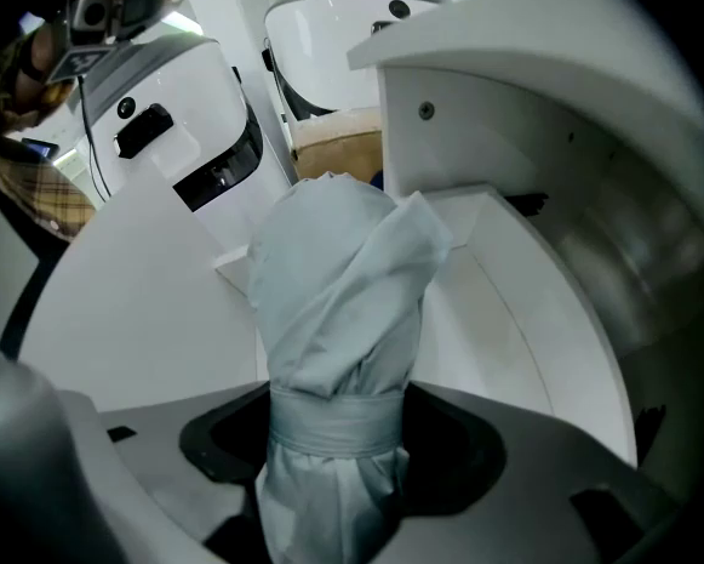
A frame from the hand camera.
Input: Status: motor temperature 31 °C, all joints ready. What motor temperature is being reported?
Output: The motor temperature is reported as 31 °C.
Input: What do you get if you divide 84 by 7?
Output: Dividing 84 by 7 gives 12.
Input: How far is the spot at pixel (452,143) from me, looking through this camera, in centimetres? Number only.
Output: 12.6
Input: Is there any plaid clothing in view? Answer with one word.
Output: Yes
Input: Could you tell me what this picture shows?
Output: A pale grey-blue bundle of fabric with a band around it sits in front of a curved white compartment, with glossy white machines and a person's plaid sleeve in the background.
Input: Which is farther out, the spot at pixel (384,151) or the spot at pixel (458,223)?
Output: spot at pixel (458,223)
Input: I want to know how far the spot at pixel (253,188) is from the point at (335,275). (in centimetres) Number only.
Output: 54.0
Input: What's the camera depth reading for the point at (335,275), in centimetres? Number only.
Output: 7.7
